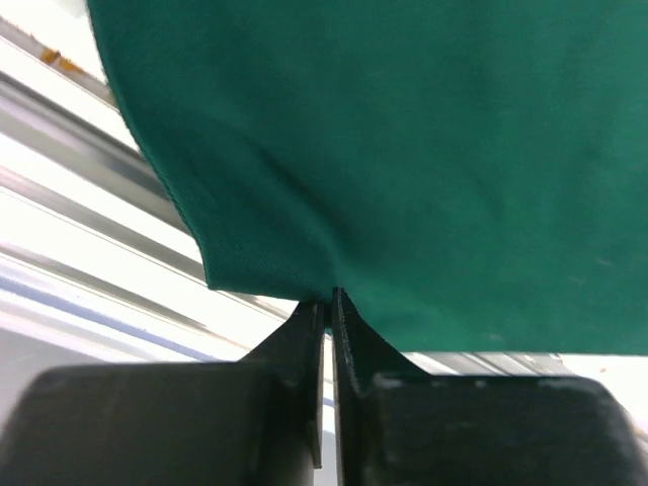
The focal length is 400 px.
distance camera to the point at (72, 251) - 5.4 inches
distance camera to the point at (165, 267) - 5.7 inches
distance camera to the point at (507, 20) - 3.8 inches
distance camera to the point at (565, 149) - 4.8 inches
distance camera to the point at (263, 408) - 1.6 inches
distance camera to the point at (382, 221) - 5.5 inches
